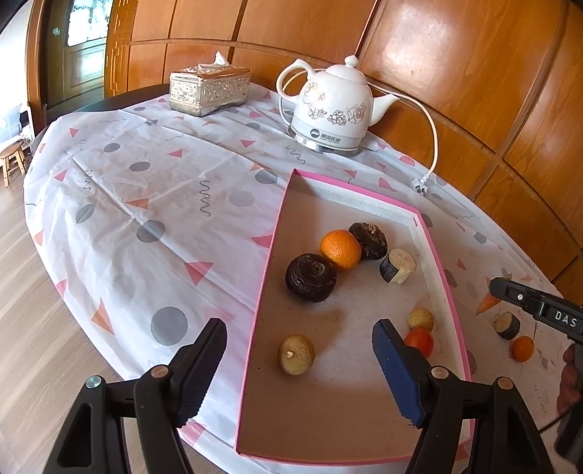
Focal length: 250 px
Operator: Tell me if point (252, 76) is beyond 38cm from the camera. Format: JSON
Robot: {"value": true}
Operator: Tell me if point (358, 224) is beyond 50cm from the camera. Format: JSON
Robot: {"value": false}
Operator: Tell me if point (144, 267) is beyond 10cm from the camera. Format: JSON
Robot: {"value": true}
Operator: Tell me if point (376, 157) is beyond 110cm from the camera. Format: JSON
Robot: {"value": false}
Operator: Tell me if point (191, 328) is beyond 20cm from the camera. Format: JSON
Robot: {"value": false}
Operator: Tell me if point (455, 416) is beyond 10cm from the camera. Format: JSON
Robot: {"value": false}
